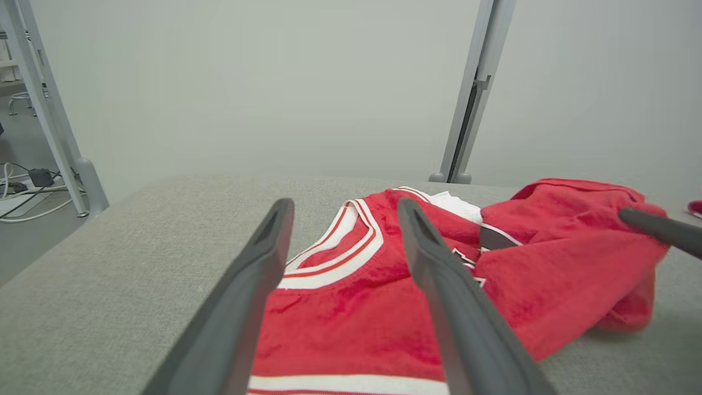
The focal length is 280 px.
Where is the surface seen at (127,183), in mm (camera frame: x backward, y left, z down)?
(-793, 655, -40)

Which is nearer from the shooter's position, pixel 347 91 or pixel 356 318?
pixel 356 318

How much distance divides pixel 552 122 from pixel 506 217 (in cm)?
61.6

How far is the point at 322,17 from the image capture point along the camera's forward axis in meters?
0.584

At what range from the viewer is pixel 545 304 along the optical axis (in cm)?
20.4

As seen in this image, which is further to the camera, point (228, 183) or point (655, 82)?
point (655, 82)

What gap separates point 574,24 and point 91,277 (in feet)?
3.118

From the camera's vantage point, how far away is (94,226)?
1.037 feet

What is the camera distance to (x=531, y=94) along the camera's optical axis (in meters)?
0.675

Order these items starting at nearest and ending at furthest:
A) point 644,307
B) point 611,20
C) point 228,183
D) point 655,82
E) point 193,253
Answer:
point 644,307, point 193,253, point 228,183, point 611,20, point 655,82

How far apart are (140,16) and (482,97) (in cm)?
82.2

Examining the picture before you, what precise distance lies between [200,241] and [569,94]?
0.868 meters

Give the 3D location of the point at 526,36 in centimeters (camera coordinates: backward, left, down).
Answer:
(-60.8, -40.9, -37.5)

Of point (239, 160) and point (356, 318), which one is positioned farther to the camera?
point (239, 160)

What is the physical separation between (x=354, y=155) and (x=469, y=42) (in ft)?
1.252

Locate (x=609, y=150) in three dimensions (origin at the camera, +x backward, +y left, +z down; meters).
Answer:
(-0.743, -0.731, -0.134)

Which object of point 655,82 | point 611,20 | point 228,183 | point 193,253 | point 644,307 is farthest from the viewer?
point 655,82

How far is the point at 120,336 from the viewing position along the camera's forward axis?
0.646 ft

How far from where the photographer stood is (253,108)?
0.685 m

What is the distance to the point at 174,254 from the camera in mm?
269

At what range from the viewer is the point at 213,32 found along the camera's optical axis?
1.959ft

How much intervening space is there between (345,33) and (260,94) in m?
0.248

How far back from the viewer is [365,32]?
0.598 m
